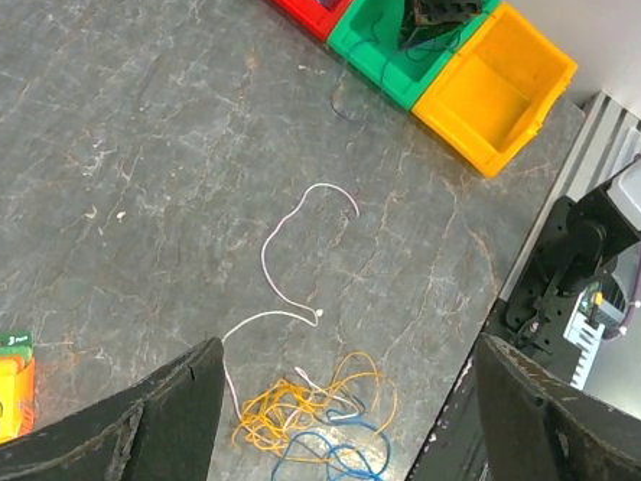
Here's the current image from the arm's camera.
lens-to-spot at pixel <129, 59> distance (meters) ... 0.60
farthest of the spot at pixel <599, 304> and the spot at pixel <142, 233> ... spot at pixel <599, 304>
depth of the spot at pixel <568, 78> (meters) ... 0.66
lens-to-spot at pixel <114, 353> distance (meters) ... 0.48
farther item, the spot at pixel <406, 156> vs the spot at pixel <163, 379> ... spot at pixel <406, 156>
